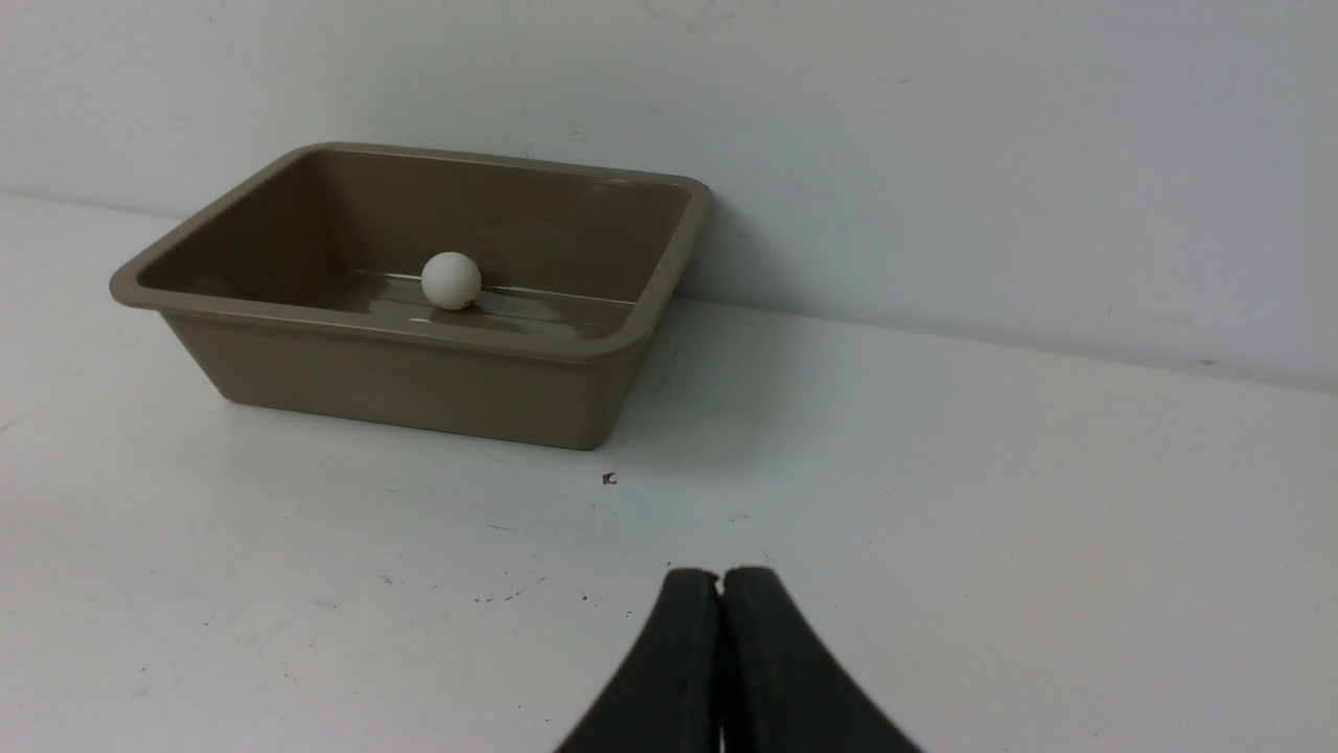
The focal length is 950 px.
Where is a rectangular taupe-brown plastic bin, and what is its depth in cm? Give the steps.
Location: (457, 380)
Endpoints: (134, 257), (660, 316)
Apparent size = √((660 − 134)² + (316 − 257)²) = 529 px
Physical size ≈ 30.9 cm
Distance from the camera = focal length × physical size ÷ apparent size = 950 × 30.9 ÷ 529 = 55.5 cm
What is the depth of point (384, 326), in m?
0.489
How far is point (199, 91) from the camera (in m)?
0.711
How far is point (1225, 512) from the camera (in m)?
0.511
